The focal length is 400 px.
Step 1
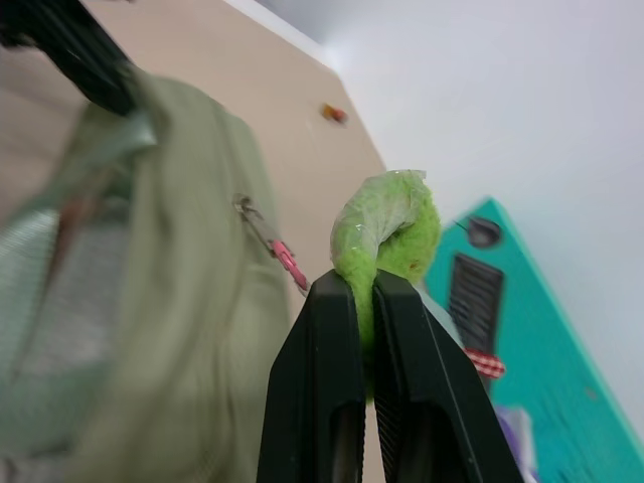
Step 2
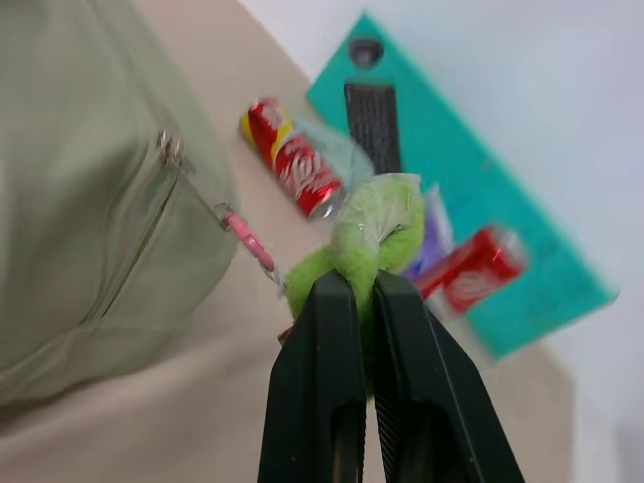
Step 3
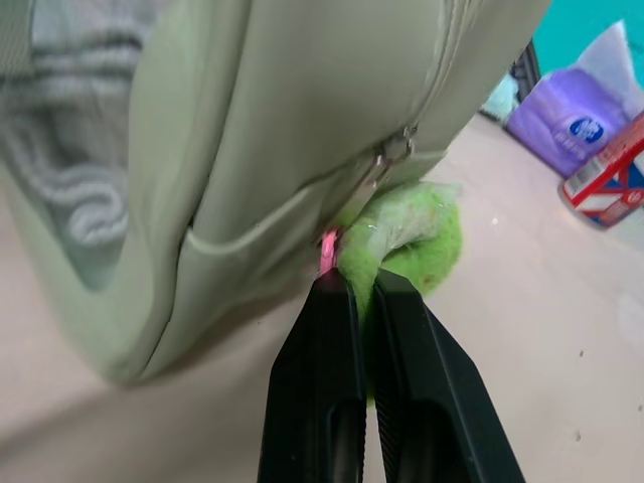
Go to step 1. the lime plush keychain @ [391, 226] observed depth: 0.11 meters
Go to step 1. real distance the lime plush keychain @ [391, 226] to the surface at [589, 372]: 0.46 meters
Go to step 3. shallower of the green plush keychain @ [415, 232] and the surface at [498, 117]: the green plush keychain @ [415, 232]
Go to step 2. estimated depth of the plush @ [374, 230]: 0.10 meters
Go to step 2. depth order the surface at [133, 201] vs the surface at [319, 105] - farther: the surface at [319, 105]
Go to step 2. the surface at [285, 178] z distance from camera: 0.42 meters
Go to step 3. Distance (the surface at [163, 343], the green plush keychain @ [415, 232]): 0.07 meters
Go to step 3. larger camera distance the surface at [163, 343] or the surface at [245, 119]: the surface at [163, 343]
